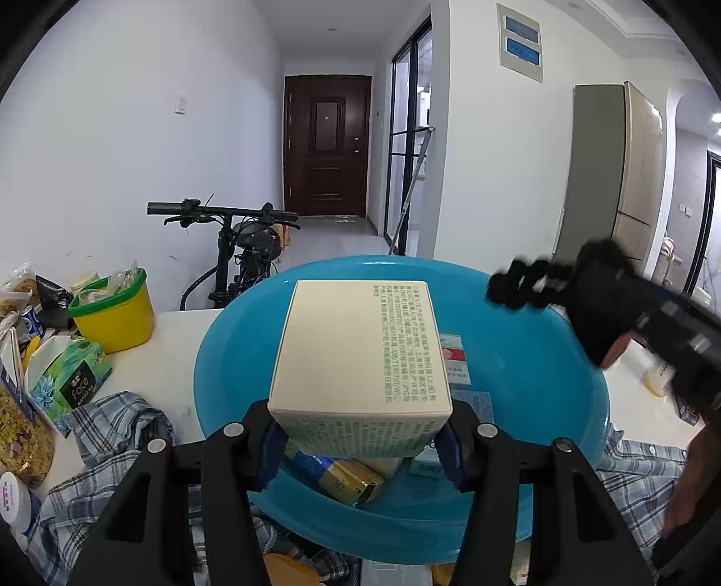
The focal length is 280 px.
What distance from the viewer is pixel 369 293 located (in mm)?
108

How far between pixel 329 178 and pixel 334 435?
4.098m

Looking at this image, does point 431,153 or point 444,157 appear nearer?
point 444,157

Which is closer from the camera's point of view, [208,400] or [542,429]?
[208,400]

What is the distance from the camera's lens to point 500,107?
1095 millimetres

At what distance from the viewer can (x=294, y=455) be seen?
17.4 cm

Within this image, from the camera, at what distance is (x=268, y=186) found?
274.3 centimetres

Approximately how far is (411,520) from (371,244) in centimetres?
317.5

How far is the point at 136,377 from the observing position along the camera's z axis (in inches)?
10.43

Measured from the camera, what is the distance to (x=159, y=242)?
2.818ft

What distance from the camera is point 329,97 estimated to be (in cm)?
306.8

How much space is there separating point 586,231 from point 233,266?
2126 millimetres

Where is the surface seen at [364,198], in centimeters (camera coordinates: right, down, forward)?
(7.7, -157.6, 392.6)

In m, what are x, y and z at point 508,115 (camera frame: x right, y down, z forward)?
(0.832, -1.056, 1.116)

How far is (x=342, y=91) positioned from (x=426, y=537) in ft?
14.011

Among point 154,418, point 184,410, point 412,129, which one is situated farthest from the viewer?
point 412,129

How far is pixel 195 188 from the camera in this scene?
1.120 m
